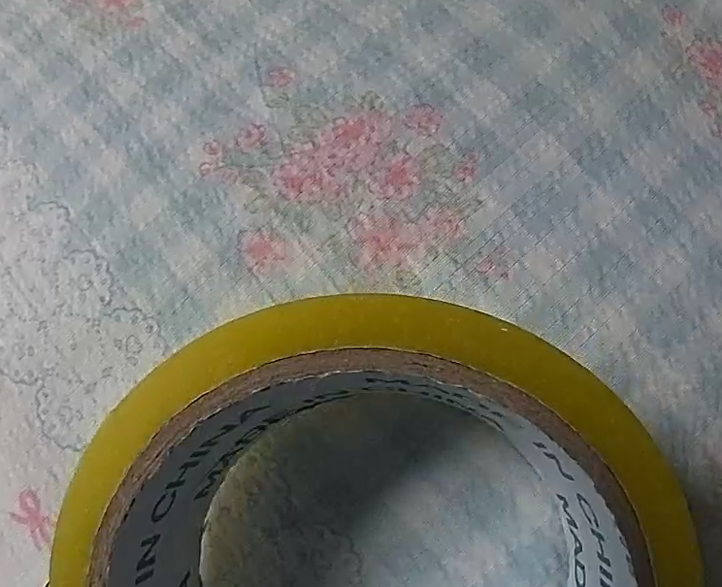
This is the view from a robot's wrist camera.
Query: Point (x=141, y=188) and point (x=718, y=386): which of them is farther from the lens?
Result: point (x=141, y=188)
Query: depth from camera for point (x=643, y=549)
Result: roughly 7.1 cm
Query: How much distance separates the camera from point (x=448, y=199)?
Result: roughly 12.6 cm
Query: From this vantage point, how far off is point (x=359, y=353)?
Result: roughly 8.0 cm
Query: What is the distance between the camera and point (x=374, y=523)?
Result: roughly 11.3 cm
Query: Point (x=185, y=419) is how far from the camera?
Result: roughly 8.0 cm
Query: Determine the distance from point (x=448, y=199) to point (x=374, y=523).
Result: roughly 6.9 cm
